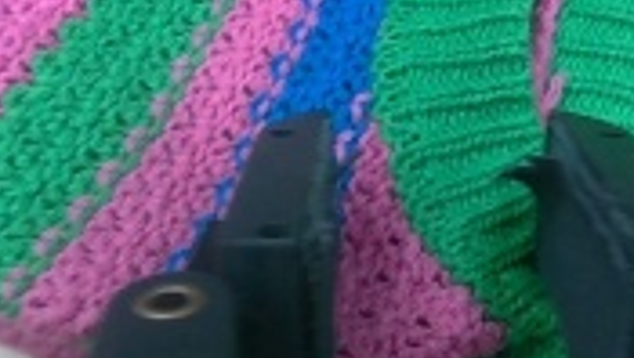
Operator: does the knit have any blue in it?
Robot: yes, there's a blue section near the top.
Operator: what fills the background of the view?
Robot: it's a colorful knitted fabric that looks like a sweater.
Operator: does the camera sit more than 6 centimetres from pixel (157, 164)
Return a boolean.
Robot: true
Operator: Estimate the distance from the camera to the spot seen at (465, 30). Use centimetres.
Robot: 10.7 centimetres
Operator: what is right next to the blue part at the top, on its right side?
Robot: a ribbed green knit band is right next to it.
Operator: Pixel (150, 327) is how far from the camera, in centimetres?
Robot: 7.0 centimetres
